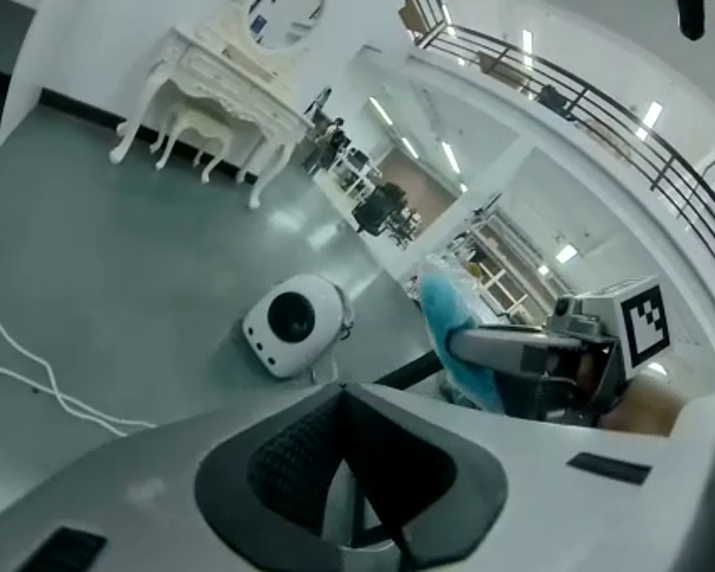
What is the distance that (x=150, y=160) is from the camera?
114.1 centimetres

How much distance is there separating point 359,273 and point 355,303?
602 millimetres

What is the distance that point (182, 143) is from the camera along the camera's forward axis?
4.542 feet

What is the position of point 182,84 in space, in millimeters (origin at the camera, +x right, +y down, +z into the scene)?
(-826, -950, 830)

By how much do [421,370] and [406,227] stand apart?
709.8 cm

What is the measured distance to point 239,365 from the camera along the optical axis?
0.86 meters

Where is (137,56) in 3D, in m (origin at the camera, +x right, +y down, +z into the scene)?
(-1.207, -1.253, 0.770)

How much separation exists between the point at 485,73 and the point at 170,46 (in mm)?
4041

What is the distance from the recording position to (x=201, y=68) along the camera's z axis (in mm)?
818

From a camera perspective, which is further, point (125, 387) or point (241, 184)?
point (241, 184)

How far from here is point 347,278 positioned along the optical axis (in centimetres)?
218.5

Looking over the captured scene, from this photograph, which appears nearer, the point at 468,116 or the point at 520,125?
the point at 520,125

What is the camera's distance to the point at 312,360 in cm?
91.4

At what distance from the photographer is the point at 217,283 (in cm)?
103.1

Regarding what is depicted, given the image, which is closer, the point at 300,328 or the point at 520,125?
the point at 300,328

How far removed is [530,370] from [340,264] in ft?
7.07

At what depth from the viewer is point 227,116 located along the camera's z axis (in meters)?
1.32

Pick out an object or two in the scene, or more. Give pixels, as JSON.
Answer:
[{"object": "blue bag", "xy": [441, 312]}]
